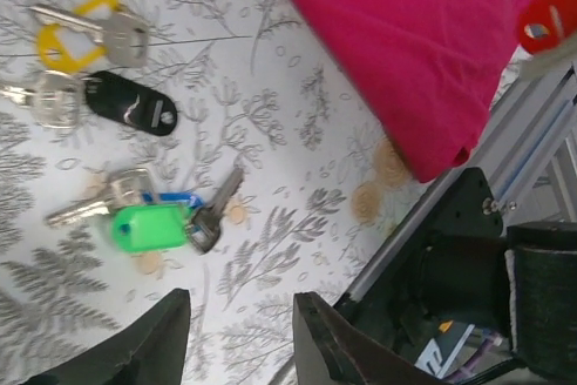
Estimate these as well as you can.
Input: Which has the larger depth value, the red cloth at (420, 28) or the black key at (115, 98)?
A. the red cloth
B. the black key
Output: A
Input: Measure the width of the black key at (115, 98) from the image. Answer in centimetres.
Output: 2.0 cm
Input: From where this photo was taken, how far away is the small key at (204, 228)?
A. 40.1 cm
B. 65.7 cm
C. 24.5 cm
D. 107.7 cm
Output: C
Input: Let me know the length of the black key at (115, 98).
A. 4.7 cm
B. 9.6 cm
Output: A
